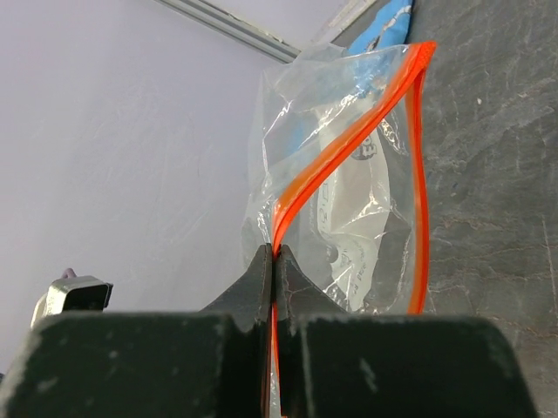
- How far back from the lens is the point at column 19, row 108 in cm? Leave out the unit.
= 61.2
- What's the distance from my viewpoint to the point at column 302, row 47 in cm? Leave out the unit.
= 74.2
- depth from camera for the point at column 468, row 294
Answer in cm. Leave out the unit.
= 21.3
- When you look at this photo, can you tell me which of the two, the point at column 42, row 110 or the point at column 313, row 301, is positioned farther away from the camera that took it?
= point at column 42, row 110
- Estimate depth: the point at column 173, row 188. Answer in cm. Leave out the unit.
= 70.3
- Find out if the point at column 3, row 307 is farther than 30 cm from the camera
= yes
